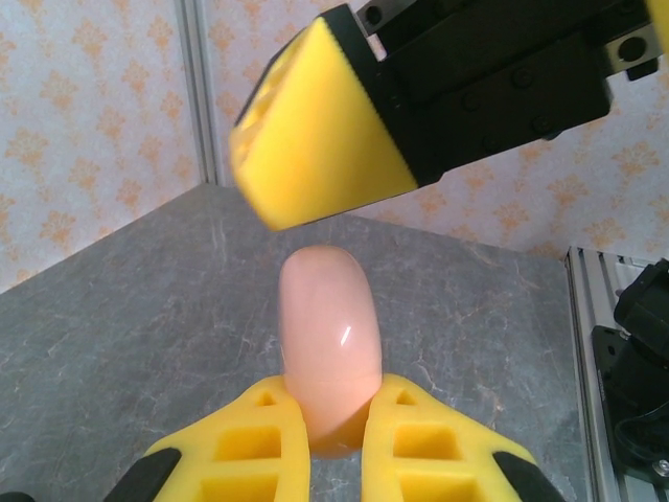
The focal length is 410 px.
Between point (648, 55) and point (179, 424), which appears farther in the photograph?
point (179, 424)

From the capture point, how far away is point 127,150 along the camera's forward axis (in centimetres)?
71.3

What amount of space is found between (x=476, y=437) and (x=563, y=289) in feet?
2.00

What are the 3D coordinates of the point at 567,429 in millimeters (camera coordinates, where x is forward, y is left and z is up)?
(394, -230, -171)

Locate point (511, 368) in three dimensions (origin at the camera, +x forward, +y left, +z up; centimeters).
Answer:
(45.8, -20.4, -13.1)

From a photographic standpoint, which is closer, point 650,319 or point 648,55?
point 648,55

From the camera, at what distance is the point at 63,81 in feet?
1.92

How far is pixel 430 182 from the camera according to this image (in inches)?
5.35

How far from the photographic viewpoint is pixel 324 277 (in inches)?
3.34

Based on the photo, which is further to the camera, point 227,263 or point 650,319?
point 227,263

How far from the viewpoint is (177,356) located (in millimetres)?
460

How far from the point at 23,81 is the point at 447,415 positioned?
68.2cm

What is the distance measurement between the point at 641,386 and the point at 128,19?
84.1 centimetres

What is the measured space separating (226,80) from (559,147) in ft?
1.99

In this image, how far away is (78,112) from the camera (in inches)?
24.32

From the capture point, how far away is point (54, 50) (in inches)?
22.30

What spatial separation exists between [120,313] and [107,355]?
0.236ft

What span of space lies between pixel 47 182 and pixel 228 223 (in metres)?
0.27

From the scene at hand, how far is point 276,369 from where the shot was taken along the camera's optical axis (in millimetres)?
448

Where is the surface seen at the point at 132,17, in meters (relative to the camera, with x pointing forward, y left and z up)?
(0.661, 0.320, 0.381)

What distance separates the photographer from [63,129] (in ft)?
1.97

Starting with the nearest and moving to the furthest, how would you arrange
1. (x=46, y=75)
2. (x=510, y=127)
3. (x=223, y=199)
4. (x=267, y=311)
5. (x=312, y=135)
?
(x=312, y=135) → (x=510, y=127) → (x=267, y=311) → (x=46, y=75) → (x=223, y=199)

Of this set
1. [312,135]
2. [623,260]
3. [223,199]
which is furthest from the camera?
[223,199]
